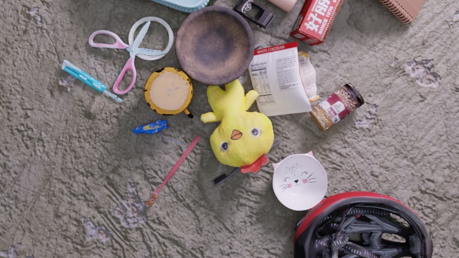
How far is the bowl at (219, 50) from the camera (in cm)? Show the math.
Edges: (214, 5), (214, 85)
Physical size across the line of sight ≈ 16.4 cm
Apparent size = 85 − 5 = 80 px
Focal length ≈ 540 px
Distance from the camera = focal length × physical size ÷ apparent size = 540 × 16.4 ÷ 80 = 110.7 cm
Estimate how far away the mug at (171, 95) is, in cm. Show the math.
Edges: (168, 66), (168, 115)
Physical size across the line of sight ≈ 9.9 cm
Apparent size = 115 − 66 = 49 px
Distance from the camera = focal length × physical size ÷ apparent size = 540 × 9.9 ÷ 49 = 109.1 cm
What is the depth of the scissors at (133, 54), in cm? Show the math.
Edges: (162, 19), (115, 93)
Physical size across the line of sight ≈ 18.4 cm
Apparent size = √((162 − 115)² + (93 − 19)²) = 88 px
Distance from the camera = focal length × physical size ÷ apparent size = 540 × 18.4 ÷ 88 = 112.9 cm
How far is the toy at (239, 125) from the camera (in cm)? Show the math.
Edges: (237, 79), (237, 167)
Physical size across the line of sight ≈ 18.2 cm
Apparent size = 167 − 79 = 88 px
Distance from the camera = focal length × physical size ÷ apparent size = 540 × 18.2 ÷ 88 = 111.7 cm
